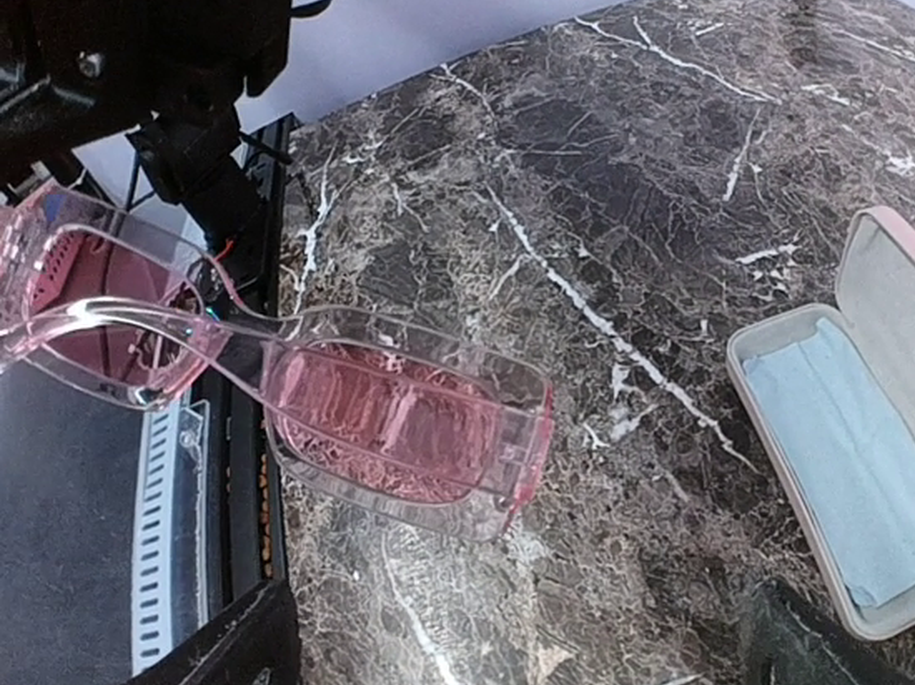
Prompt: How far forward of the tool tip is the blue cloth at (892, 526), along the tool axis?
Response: 8.4 centimetres

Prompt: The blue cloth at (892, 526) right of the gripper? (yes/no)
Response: yes

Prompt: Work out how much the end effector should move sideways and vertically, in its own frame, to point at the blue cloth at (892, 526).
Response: 16.4 centimetres to the right, then 7.9 centimetres down

